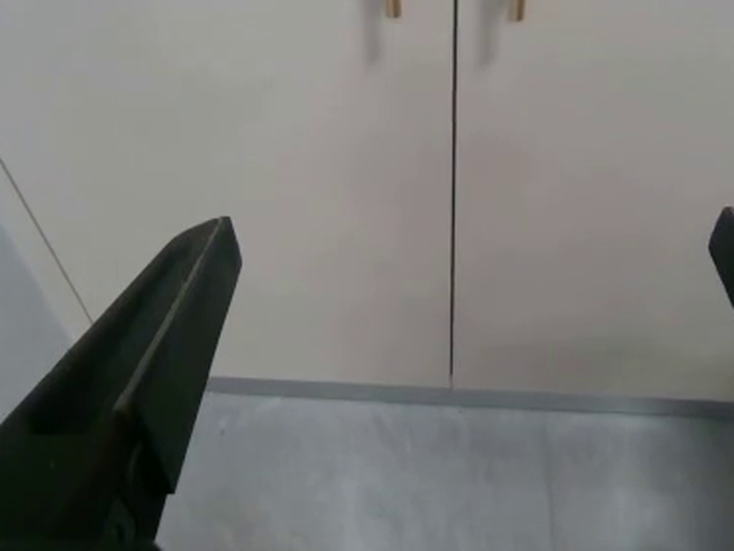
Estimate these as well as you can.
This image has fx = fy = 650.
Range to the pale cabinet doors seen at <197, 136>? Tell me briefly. Somewhere near 50.0 centimeters.
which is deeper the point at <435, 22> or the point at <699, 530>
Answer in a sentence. The point at <699, 530> is the farther one.
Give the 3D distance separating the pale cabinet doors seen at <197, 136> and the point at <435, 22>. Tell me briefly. Around 20.4 centimeters.
